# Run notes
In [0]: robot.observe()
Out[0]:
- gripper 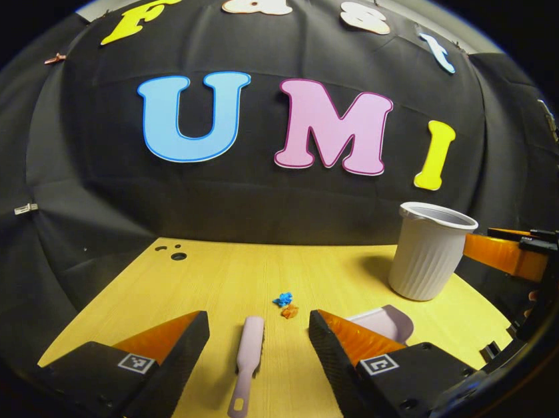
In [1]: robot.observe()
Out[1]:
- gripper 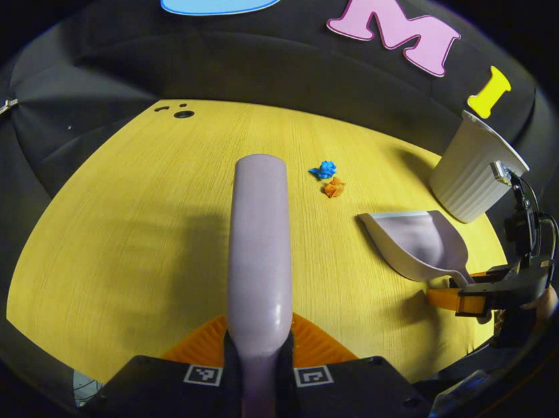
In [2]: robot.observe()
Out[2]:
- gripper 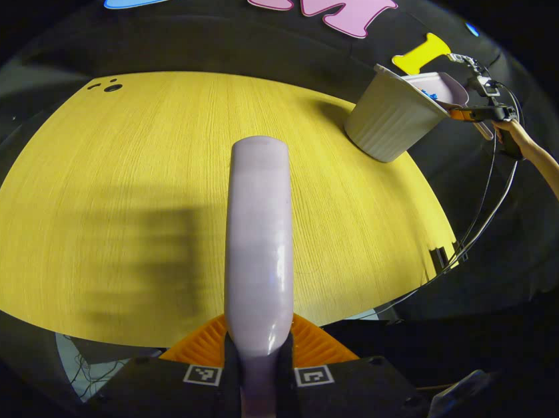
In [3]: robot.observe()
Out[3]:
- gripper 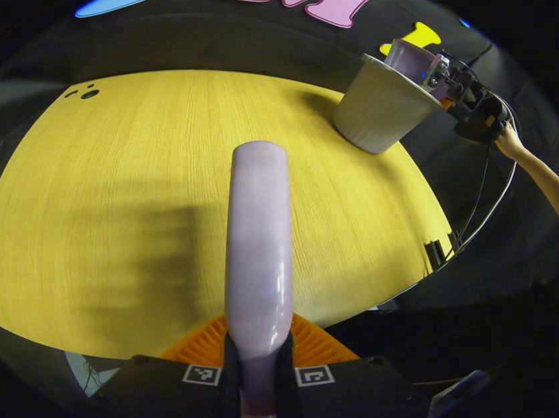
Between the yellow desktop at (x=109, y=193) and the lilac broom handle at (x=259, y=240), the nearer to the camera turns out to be the lilac broom handle.
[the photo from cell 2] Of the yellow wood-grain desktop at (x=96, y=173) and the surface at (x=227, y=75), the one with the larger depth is the surface at (x=227, y=75).
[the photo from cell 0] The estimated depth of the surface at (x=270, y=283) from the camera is 522 millimetres.
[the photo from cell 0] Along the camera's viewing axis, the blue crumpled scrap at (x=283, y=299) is 441 millimetres out.
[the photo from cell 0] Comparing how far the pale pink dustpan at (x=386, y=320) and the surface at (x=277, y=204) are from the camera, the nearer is the pale pink dustpan at (x=386, y=320).
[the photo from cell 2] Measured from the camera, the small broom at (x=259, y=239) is 112 millimetres away.
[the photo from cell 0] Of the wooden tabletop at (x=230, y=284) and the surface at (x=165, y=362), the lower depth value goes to the surface at (x=165, y=362).
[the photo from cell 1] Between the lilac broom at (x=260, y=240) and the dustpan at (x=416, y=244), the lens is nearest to the lilac broom.
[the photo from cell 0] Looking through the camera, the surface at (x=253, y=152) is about 597 millimetres away.
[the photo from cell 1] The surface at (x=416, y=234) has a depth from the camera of 325 millimetres.
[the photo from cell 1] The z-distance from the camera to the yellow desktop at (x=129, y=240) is 212 millimetres.
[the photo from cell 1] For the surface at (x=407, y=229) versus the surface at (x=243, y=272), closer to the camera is the surface at (x=243, y=272).
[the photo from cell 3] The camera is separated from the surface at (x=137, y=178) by 266 millimetres.
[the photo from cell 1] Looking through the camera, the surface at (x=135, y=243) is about 212 millimetres away.
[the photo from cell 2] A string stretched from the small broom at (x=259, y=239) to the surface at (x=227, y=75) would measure 661 millimetres.
